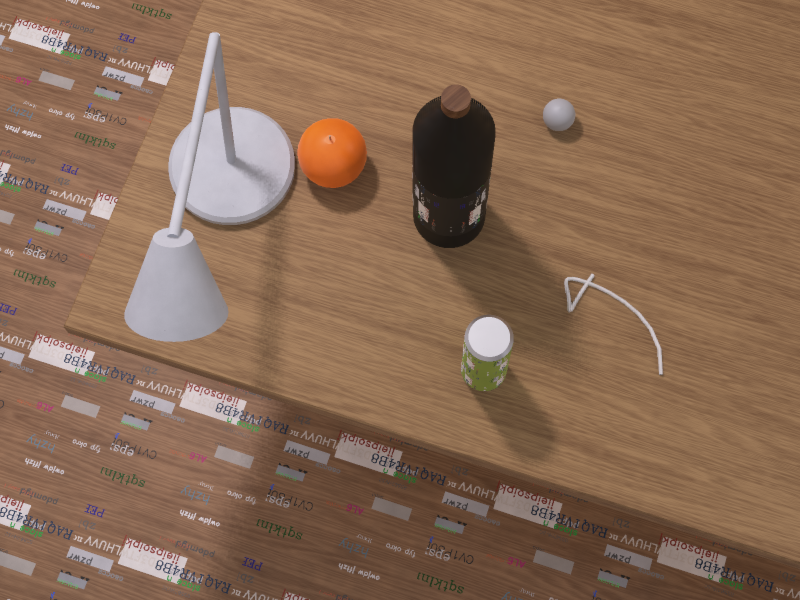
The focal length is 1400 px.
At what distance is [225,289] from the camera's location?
1.67 meters

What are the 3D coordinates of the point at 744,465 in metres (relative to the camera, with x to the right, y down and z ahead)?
(0.393, 0.189, 1.593)

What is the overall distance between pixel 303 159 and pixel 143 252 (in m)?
0.23

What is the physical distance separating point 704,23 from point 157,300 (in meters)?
0.81

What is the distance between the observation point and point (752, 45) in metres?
1.76

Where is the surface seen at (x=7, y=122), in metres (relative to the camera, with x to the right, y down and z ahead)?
(-0.693, -0.314, 2.468)

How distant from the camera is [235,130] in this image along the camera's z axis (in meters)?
1.71

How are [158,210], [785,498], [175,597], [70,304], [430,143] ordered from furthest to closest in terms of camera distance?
[70,304] → [175,597] → [158,210] → [785,498] → [430,143]

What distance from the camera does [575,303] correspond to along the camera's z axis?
165.2 centimetres

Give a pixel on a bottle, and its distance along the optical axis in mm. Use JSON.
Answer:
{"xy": [451, 167], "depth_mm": 1459}

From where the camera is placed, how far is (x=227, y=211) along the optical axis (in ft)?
5.51

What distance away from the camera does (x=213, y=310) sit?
1416 mm

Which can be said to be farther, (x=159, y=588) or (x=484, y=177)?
(x=159, y=588)

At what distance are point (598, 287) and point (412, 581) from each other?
74.7 centimetres

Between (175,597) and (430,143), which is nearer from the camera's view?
(430,143)

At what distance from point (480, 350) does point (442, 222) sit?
181 mm

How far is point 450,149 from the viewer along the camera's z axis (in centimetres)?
144.2

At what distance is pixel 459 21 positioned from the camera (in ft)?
5.83

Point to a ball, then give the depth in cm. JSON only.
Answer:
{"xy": [559, 114], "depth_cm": 169.4}
